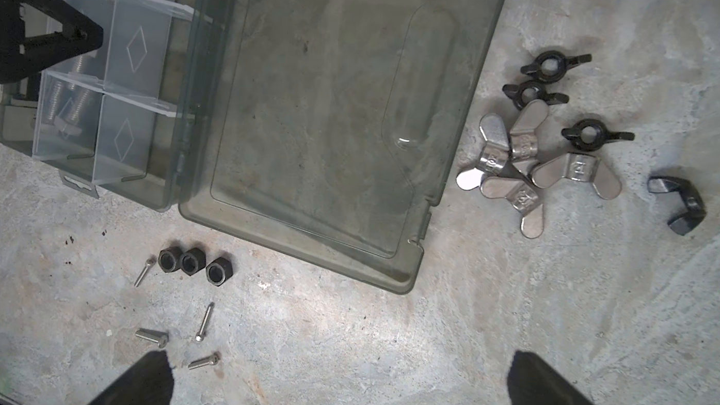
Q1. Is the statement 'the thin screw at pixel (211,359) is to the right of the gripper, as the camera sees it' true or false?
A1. false

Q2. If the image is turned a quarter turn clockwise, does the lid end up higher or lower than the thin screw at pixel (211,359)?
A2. lower

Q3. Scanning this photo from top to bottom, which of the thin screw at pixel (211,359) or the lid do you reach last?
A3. the thin screw

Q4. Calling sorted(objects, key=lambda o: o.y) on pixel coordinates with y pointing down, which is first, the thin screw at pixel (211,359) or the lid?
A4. the lid

